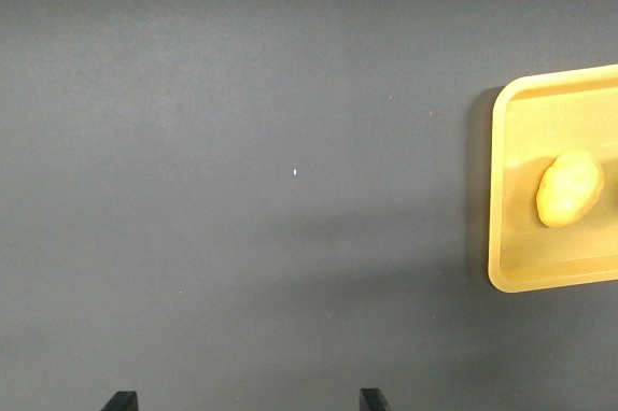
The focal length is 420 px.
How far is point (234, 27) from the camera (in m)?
0.467
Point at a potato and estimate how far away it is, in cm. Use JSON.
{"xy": [571, 187], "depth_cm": 48.7}
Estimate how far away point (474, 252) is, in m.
0.555
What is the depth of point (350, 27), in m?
0.471
